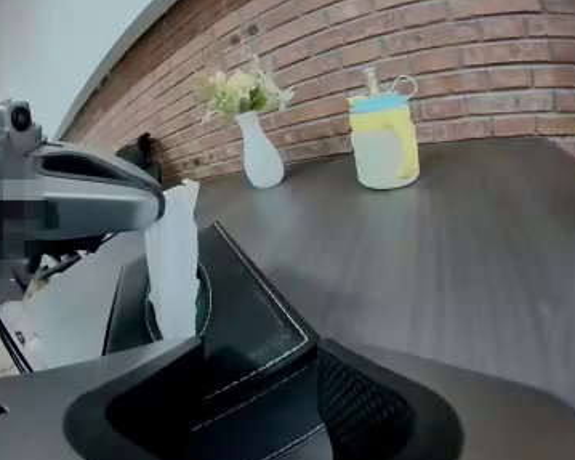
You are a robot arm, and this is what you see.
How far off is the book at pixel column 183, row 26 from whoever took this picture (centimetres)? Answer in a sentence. No book in view, so I can't say.
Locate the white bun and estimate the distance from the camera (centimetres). I don't see any white bun in this image.
Where in the image do you see a black tissue box, and how far from the camera (in centimetres)? column 244, row 302, 14.4 cm
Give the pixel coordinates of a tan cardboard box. No tan cardboard box in view, so I can't say.
